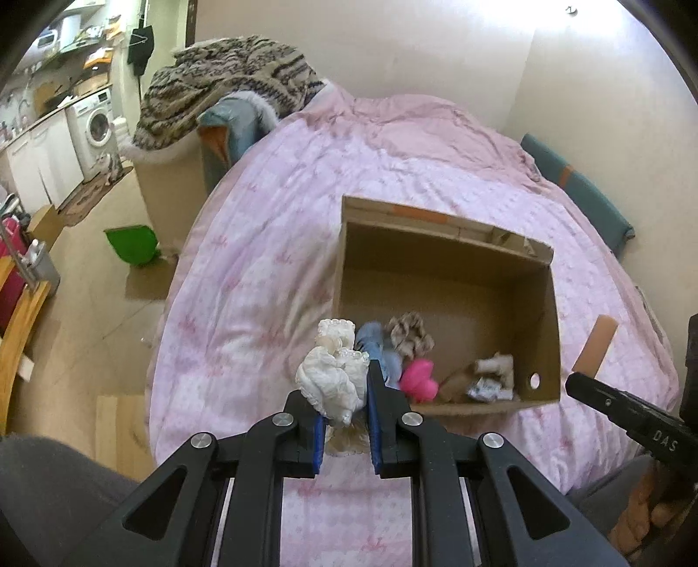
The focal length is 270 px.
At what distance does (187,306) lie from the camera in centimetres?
31.8

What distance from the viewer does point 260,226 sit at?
1.371 ft

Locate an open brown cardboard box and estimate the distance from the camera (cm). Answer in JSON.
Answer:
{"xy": [541, 332], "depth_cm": 29.0}

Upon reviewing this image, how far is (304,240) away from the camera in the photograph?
0.44 meters

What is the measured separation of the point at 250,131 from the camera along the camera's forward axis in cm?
50.3

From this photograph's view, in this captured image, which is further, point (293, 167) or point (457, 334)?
point (293, 167)

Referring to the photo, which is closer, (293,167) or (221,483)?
(221,483)

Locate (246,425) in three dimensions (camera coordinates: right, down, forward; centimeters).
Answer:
(-10.9, 14.2, 25.6)

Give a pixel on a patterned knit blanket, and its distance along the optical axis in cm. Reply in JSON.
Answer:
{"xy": [227, 83], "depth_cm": 44.2}

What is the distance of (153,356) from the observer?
0.29m

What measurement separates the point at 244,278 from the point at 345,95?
133.5cm

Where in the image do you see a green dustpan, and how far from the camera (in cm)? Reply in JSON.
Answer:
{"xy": [133, 244], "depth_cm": 83.2}

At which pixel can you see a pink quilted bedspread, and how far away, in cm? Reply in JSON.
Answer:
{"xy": [262, 262], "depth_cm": 39.1}

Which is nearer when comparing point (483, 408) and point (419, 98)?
point (483, 408)

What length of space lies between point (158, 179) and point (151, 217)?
21.6 cm

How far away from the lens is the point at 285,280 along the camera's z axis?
38.5cm

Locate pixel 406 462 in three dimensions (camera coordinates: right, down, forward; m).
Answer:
(0.017, 0.048, 0.065)

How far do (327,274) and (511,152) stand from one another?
52.95 inches

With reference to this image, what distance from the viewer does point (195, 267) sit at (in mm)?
343

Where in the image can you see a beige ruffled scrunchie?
(408,334)

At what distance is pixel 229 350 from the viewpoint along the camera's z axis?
0.31 meters

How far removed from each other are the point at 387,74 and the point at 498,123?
2.857 ft

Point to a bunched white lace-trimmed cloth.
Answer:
(334, 377)
